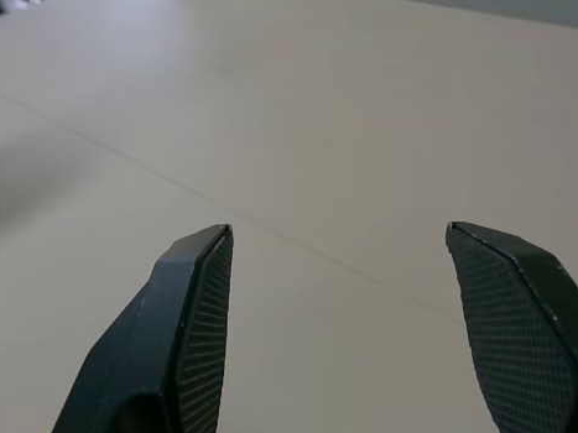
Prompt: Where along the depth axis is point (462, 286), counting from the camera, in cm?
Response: 9.8 centimeters

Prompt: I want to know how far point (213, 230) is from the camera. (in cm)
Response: 9.3 centimeters

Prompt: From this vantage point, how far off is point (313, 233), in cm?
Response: 29.6 centimeters

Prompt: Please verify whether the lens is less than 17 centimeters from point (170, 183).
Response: no

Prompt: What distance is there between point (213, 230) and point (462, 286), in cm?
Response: 5.0 centimeters

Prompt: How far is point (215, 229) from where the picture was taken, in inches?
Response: 3.7 inches

